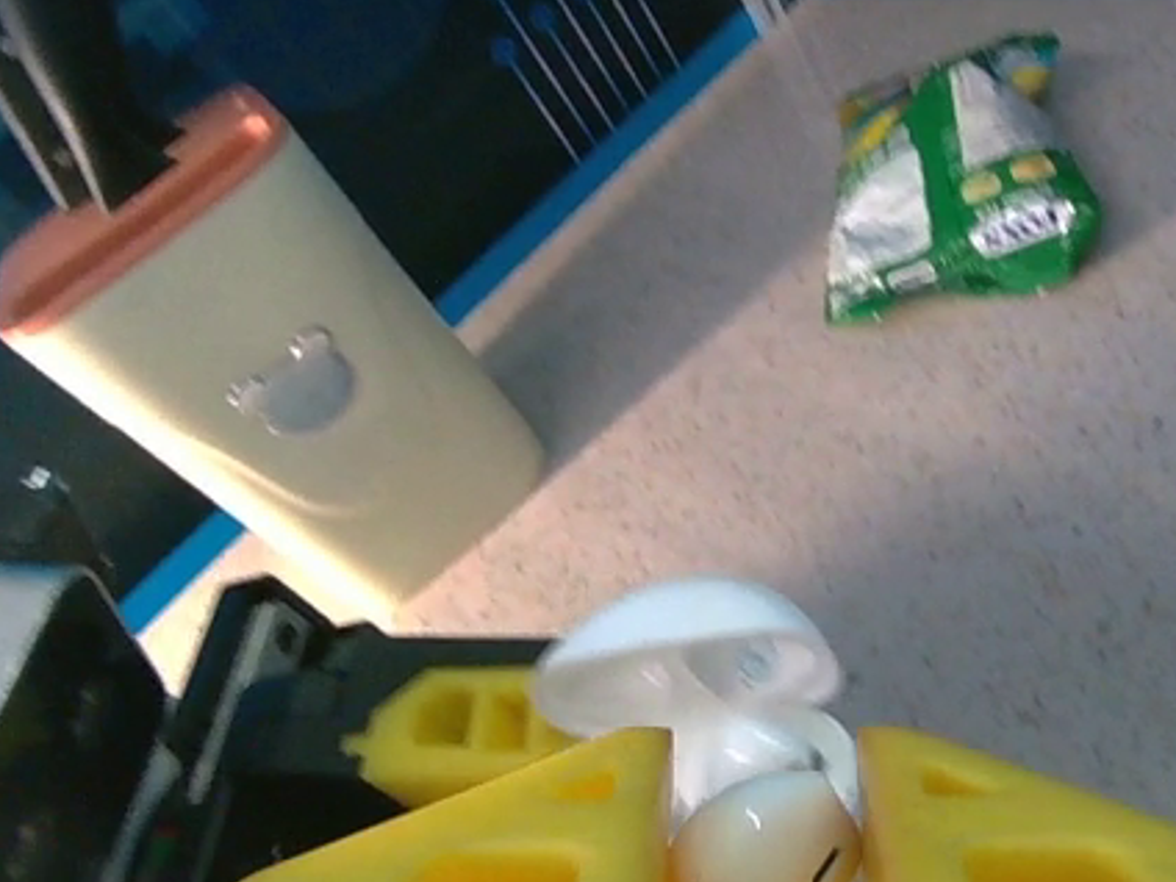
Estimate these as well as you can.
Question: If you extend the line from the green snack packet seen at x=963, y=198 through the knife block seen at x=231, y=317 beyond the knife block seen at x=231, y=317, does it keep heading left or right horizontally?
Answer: Left.

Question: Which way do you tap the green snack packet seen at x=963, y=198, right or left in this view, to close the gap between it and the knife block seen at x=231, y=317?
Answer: Left.

